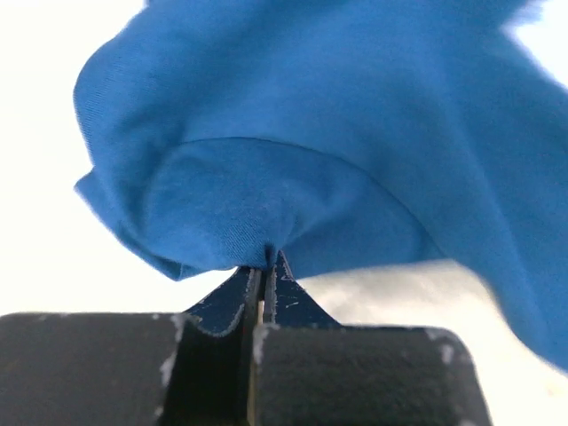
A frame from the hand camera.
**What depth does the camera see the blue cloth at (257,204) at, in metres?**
0.150 metres from the camera.

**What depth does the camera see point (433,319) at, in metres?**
0.199 metres from the camera.

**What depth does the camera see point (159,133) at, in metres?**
0.162 metres from the camera.

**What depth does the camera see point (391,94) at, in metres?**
0.159 metres from the camera.

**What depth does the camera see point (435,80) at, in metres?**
0.155 metres from the camera.

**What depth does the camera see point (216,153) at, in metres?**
0.165 metres from the camera.

